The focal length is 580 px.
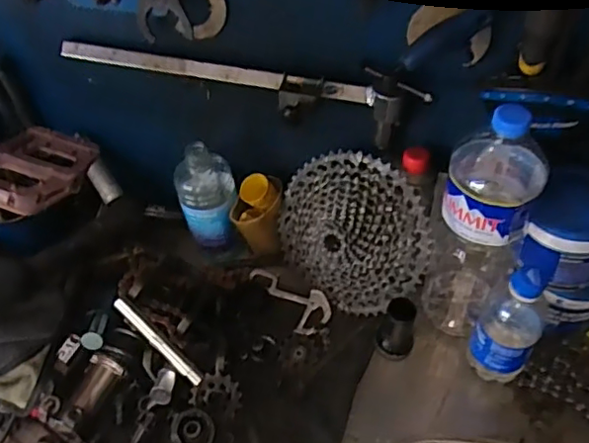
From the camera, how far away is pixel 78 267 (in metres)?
0.735

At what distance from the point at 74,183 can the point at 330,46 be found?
0.291m

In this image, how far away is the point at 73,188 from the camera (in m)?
0.529

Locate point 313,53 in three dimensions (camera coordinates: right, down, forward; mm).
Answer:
(20, -177, 614)

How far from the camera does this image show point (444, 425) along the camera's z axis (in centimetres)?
63.3

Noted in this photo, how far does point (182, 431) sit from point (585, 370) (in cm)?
44.9

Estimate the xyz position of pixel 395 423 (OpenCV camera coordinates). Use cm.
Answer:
(11.0, 22.0, 63.2)

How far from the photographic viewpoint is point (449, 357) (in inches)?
26.93

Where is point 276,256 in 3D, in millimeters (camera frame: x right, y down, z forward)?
(-25, 47, 786)

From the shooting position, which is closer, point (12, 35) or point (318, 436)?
point (318, 436)

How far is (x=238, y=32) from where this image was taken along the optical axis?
625 millimetres

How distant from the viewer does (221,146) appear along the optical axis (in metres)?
0.731

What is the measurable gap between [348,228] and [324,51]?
0.635ft

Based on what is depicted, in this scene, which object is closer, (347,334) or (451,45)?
(451,45)

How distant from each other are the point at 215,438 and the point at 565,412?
1.236 feet

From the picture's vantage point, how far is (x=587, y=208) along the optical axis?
59.1cm

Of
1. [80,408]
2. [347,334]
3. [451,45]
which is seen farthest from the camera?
[347,334]

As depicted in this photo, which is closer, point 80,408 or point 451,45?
point 451,45

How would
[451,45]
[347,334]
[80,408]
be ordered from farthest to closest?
[347,334] → [80,408] → [451,45]

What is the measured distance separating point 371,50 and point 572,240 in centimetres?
27.6

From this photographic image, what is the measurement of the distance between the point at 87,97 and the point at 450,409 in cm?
58.2

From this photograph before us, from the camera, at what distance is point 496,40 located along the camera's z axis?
0.546 meters

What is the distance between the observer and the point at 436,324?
0.712 meters
